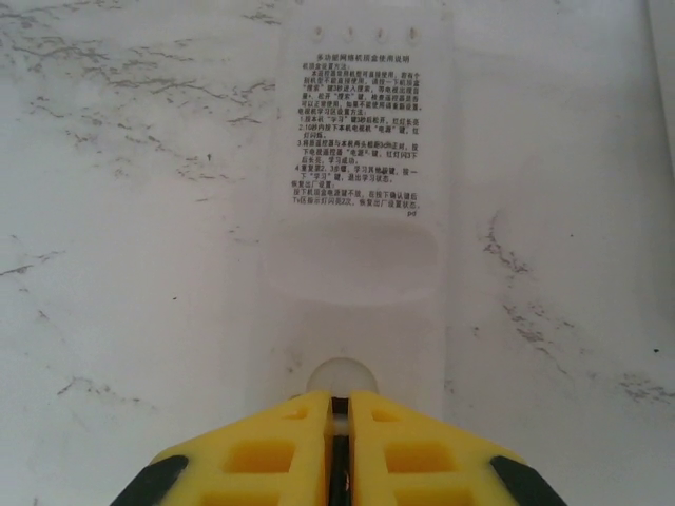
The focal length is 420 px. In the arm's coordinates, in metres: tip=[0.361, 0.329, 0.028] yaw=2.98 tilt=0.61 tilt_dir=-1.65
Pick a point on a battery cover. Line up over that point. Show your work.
Battery cover: at (349, 284)
Going straight down, the gripper lands at: (344, 401)
Gap right in the picture ≈ 0.002 m
Gap up in the picture ≈ 0.030 m
Picture right, in the arm's axes = (cos(yaw), sin(yaw)) = (cos(2.98), sin(2.98)) = (-0.987, 0.161)
Picture up, in the arm's axes = (-sin(yaw), cos(yaw)) = (-0.161, -0.987)
Move = gap right × picture right + gap up × picture up = 0.002 × (-0.987, 0.161) + 0.030 × (-0.161, -0.987) = (-0.007, -0.029) m
Target = tip + move = (0.361, 0.329) + (-0.007, -0.029) = (0.354, 0.300) m
Length of the move = √((-0.007)² + (-0.029)²) = 0.030 m
Lined up before the move (within 0.02 m)? 0.030 ≥ 0.02, so no
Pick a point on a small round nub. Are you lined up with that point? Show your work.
Small round nub: at (340, 377)
Going straight down, the gripper lands at: (344, 401)
Gap right in the picture ≈ 0.000 m
Gap up in the picture ≈ 0.007 m
Picture right, in the arm's axes = (cos(yaw), sin(yaw)) = (cos(2.98), sin(2.98)) = (-0.987, 0.161)
Picture up, in the arm's axes = (-sin(yaw), cos(yaw)) = (-0.161, -0.987)
Move = gap right × picture right + gap up × picture up = 0.000 × (-0.987, 0.161) + 0.007 × (-0.161, -0.987) = (-0.001, -0.007) m
Target = tip + move = (0.361, 0.329) + (-0.001, -0.007) = (0.360, 0.322) m
Length of the move = √((-0.001)² + (-0.007)²) = 0.007 m
Lined up (within 0.02 m)? 0.007 < 0.02, so yes
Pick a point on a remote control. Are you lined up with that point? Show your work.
Remote control: at (359, 158)
Going straight down, the gripper lands at: (344, 401)
Gap right in the picture ≈ 0.005 m
Gap up in the picture ≈ 0.066 m
Picture right, in the arm's axes = (cos(yaw), sin(yaw)) = (cos(2.98), sin(2.98)) = (-0.987, 0.161)
Picture up, in the arm's axes = (-sin(yaw), cos(yaw)) = (-0.161, -0.987)
Move = gap right × picture right + gap up × picture up = 0.005 × (-0.987, 0.161) + 0.066 × (-0.161, -0.987) = (-0.016, -0.064) m
Target = tip + move = (0.361, 0.329) + (-0.016, -0.064) = (0.345, 0.265) m
Length of the move = √((-0.016)² + (-0.064)²) = 0.066 m
Lined up (within 0.02 m)? 0.066 ≥ 0.02, so no
